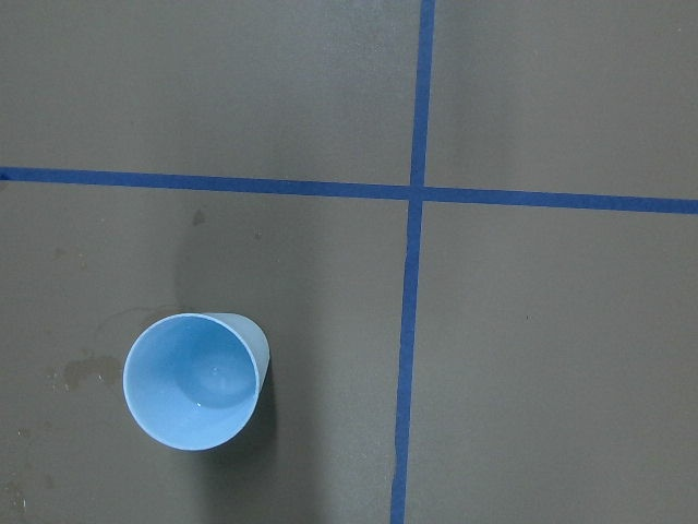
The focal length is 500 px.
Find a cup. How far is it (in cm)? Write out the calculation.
Position in the image: (194, 370)
Edges: (196, 313), (196, 449)
Apparent size = 449 - 313 = 136 px
True size ~ 8.9 cm
Distance from the camera = focal length * true size / apparent size = 500 * 8.9 / 136 = 32.7 cm
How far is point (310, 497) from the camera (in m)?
0.365
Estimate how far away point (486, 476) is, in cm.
35.9
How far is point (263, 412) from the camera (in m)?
0.366
